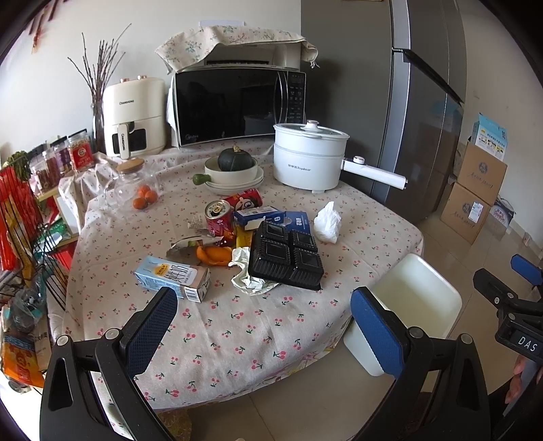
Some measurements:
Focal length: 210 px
- Between the red can at (220, 222) and the microwave at (238, 102), which is at greater depth?
- the microwave
- Depth to the air fryer at (134, 115), please. Measure in cm. No need to be exact.
- 50 cm
- Between the crumpled white tissue at (328, 222) and the squash at (236, 166), what's closest to the camera?
- the crumpled white tissue
